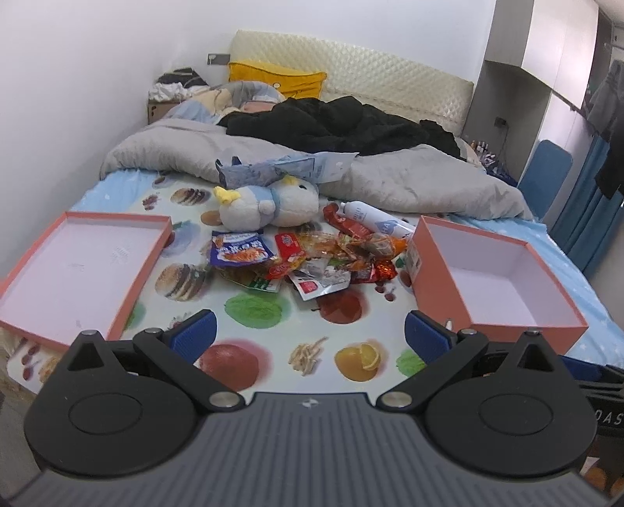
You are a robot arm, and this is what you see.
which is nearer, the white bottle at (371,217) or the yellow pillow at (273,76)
white bottle
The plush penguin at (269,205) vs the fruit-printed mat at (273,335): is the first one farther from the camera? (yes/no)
Yes
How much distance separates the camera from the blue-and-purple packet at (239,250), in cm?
53.3
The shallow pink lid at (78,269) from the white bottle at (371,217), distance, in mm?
665
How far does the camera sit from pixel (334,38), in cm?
172.7
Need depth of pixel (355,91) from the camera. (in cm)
187.1
